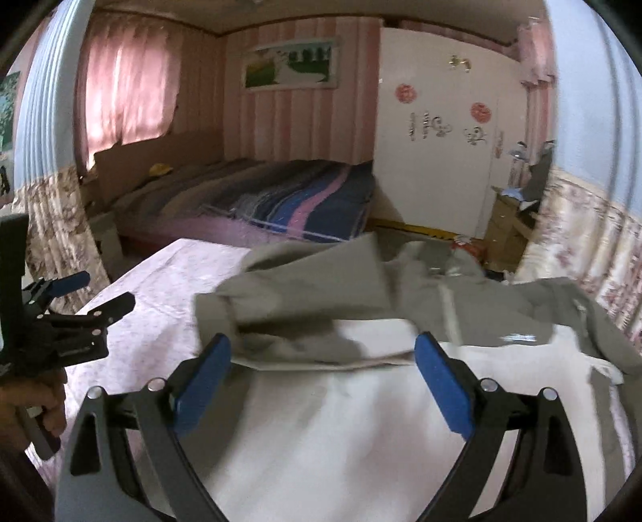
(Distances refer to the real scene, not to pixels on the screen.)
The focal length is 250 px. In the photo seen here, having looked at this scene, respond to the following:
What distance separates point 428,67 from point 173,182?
263.9 cm

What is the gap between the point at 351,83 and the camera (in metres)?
2.36

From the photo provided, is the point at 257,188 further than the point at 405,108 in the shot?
No

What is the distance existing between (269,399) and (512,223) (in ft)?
5.82

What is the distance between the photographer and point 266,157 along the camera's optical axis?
3092 mm

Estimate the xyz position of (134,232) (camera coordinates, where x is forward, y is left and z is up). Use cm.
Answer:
(158.5, 153.4, 25.8)

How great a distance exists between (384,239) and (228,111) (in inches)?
109.49

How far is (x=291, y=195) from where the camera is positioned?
1469 millimetres

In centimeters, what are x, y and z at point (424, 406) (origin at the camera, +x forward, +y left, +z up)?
(18.7, -9.5, -13.2)

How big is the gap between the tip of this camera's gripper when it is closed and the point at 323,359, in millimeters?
95

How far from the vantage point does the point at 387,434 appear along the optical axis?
169mm

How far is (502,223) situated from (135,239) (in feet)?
9.46

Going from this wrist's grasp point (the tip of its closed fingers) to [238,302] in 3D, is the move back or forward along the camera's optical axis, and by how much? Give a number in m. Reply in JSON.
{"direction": "forward", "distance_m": 0.082}

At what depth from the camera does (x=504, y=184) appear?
1.93 metres

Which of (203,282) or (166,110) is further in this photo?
(166,110)

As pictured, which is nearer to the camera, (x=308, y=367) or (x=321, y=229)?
(x=308, y=367)

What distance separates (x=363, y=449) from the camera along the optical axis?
0.525 feet

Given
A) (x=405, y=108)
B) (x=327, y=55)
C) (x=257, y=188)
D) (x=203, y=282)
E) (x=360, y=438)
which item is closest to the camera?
(x=360, y=438)

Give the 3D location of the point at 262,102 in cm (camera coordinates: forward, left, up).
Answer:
(270.2, 78.2, 214.0)

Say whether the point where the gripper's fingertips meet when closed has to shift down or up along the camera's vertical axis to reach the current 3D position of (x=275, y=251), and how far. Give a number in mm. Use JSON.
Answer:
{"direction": "up", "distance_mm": 53}

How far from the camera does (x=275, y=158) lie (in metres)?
3.07

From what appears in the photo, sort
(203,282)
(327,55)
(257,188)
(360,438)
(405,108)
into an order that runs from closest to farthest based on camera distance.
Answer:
(360,438), (203,282), (257,188), (405,108), (327,55)

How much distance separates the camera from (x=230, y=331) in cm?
18.7

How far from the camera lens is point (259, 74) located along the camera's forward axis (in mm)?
2504

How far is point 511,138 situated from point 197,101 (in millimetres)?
3759

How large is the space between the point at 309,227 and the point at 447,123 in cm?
185.1

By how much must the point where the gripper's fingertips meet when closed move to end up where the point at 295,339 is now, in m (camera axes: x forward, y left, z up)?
(0.089, 0.025, -0.032)
